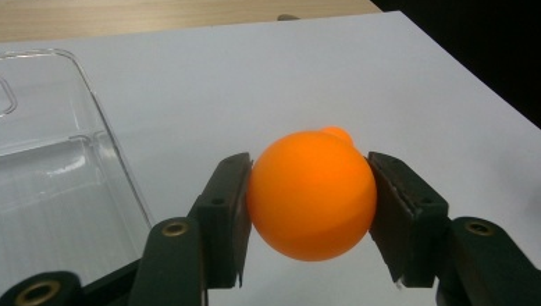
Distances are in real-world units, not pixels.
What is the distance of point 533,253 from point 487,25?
2.372 feet

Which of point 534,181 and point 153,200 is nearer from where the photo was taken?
point 153,200

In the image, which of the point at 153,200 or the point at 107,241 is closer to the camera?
the point at 107,241

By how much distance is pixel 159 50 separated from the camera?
1.035 feet

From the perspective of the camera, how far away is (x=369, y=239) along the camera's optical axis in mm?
252

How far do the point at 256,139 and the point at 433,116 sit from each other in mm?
258

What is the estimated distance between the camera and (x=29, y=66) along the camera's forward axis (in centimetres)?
26.0

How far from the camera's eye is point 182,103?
284mm

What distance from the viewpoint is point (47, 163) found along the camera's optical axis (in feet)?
0.705

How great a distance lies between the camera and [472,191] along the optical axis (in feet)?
1.077

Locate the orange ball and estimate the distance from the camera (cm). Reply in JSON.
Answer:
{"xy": [312, 195], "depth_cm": 6.9}

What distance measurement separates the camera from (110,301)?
6.1 cm

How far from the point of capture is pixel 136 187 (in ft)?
0.730

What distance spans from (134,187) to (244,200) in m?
0.165

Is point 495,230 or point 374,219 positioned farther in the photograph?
point 374,219

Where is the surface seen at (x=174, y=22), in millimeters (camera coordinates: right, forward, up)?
(-121, 385, 164)

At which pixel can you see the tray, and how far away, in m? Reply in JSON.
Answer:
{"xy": [54, 173], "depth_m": 0.213}

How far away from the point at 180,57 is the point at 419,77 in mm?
342

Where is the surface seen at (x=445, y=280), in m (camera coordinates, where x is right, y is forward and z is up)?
(0.038, 0.063, -0.027)
